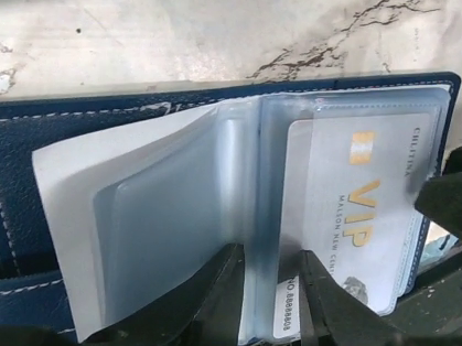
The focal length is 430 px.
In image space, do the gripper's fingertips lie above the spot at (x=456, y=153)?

No

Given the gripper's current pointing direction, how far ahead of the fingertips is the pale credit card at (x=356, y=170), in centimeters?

About 2.0 centimeters

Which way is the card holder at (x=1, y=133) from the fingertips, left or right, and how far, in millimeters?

60 millimeters to the left

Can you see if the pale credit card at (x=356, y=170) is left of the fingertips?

No

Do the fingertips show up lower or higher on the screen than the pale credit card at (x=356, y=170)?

Lower

